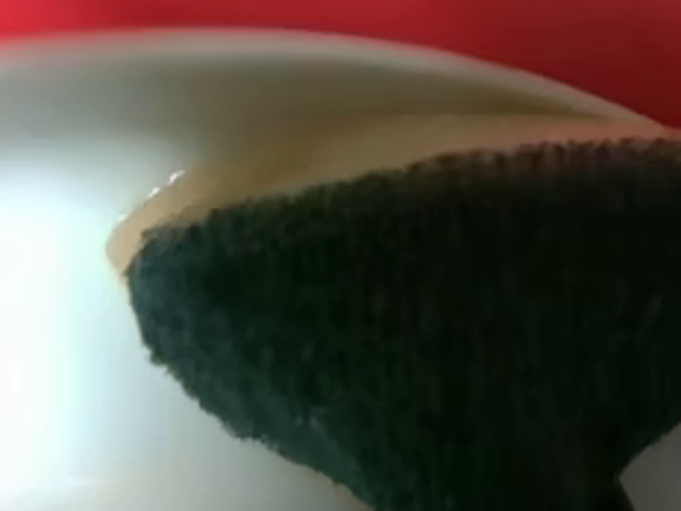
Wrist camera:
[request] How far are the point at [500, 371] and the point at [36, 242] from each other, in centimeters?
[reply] 4.4 centimeters
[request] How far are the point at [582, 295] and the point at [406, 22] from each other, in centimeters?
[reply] 3.5 centimeters
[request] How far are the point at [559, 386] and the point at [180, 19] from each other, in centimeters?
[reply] 4.5 centimeters
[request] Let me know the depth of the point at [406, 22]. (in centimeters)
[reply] 9.1 centimeters
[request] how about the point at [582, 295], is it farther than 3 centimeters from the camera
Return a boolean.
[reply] true
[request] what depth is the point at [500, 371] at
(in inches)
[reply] 2.8 inches
